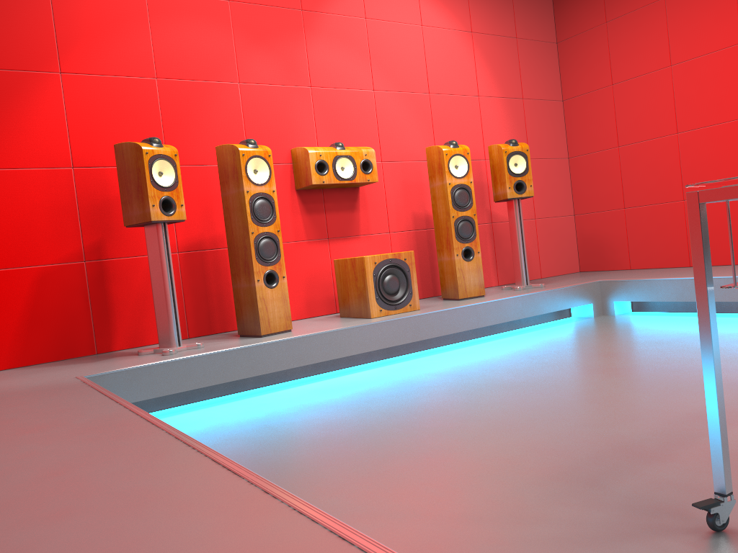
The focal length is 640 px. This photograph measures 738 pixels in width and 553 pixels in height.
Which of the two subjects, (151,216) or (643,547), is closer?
(643,547)

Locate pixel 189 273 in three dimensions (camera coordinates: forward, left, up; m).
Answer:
(3.71, 1.04, 0.01)

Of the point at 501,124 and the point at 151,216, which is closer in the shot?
the point at 151,216

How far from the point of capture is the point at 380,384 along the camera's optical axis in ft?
9.93

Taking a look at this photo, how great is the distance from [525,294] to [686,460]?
2.48 metres

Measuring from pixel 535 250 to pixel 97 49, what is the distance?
3551 millimetres

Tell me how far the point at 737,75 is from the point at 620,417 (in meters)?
3.36

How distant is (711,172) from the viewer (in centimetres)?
457

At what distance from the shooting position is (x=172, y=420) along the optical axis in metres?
2.77

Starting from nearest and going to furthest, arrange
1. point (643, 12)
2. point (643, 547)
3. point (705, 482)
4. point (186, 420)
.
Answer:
point (643, 547) < point (705, 482) < point (186, 420) < point (643, 12)

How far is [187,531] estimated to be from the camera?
3.09 feet

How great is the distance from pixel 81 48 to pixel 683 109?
4048 mm

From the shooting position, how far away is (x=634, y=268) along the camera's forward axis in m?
5.17

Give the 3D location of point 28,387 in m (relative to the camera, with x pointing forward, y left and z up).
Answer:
(2.52, 1.34, -0.44)

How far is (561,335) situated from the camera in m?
3.87

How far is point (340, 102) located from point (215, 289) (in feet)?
5.04

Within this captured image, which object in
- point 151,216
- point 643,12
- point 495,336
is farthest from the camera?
point 643,12

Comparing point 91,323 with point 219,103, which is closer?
point 91,323

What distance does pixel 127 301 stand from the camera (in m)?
3.51

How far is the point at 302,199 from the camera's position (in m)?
4.13

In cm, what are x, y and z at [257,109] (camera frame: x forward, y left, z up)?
(397, 69, 104)

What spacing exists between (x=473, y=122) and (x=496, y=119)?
0.86 ft

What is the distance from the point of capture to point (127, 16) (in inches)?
140
